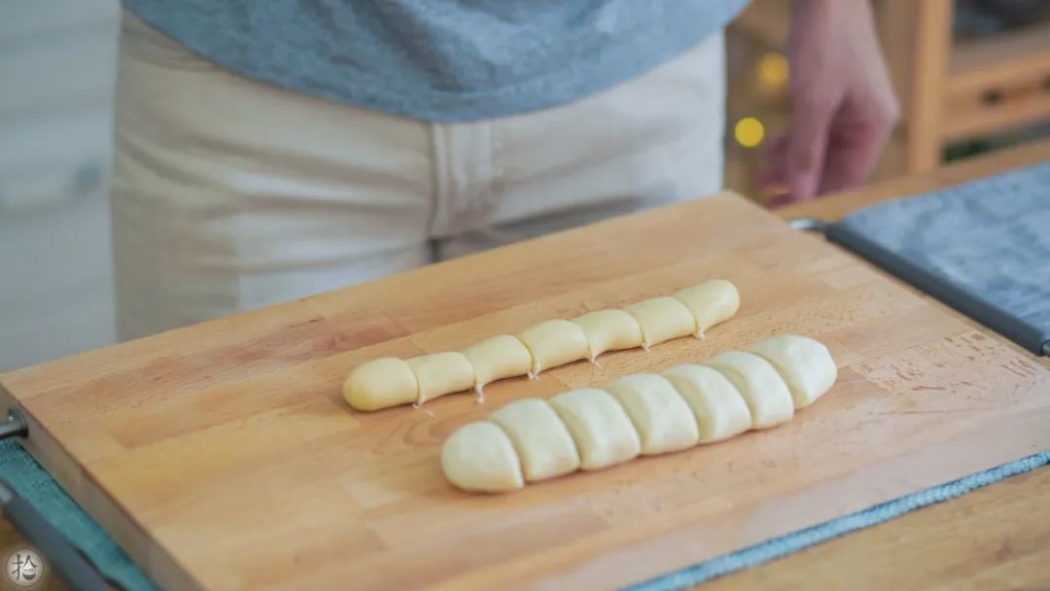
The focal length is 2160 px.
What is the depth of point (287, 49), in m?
1.177
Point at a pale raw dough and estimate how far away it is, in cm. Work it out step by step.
Pixel: (542, 349)
Opposite edges: (343, 396), (737, 298)
Size in the image = sqrt((737 - 343)^2 + (396 - 298)^2) = 406 px
True size: about 20.8 cm
Distance from the camera = focal length * true size / size in the image = 2160 * 20.8 / 406 = 110.7 cm
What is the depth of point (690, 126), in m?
1.318
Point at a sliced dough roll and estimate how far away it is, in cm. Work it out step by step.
Pixel: (656, 412)
Opposite edges: (619, 378), (692, 446)
Size in the image = sqrt((692 - 619)^2 + (446 - 378)^2) = 100 px
True size: about 4.8 cm
Distance from the camera = focal length * true size / size in the image = 2160 * 4.8 / 100 = 103.7 cm
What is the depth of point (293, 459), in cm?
103.4
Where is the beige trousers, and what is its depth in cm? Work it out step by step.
Pixel: (368, 176)
Opposite edges: (113, 206), (721, 143)
Size in the image = sqrt((721 - 113)^2 + (206 - 143)^2) = 611 px
True size: about 35.2 cm
Distance from the camera = focal length * true size / size in the image = 2160 * 35.2 / 611 = 124.4 cm
